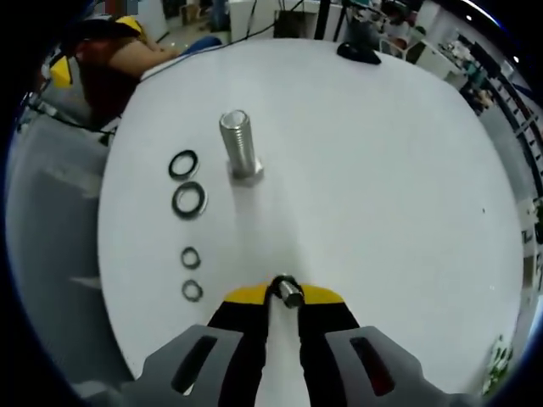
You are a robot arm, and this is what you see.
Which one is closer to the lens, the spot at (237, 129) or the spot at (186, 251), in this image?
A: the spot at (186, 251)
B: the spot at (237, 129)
B
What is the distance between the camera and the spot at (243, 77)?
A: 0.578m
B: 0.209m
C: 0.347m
B
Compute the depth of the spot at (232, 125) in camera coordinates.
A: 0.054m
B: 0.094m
B
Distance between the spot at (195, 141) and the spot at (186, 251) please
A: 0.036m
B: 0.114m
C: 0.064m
B
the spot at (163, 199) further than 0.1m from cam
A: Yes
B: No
A
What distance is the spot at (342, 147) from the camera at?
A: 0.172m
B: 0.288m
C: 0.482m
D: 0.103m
A
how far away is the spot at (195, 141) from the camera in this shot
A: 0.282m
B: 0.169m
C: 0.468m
B
